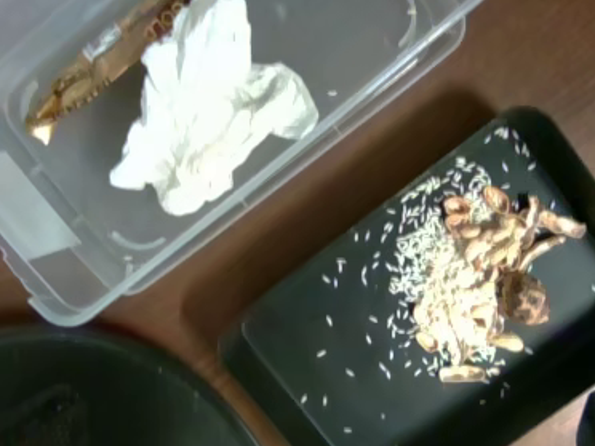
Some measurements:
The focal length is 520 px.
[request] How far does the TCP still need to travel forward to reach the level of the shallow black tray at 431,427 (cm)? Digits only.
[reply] 22.1
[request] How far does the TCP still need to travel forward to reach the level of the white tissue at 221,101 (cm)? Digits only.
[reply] 26.4
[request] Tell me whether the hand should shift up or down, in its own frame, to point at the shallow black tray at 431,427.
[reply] down
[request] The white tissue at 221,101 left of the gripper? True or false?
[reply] true
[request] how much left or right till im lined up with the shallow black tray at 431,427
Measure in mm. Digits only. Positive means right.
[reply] 76
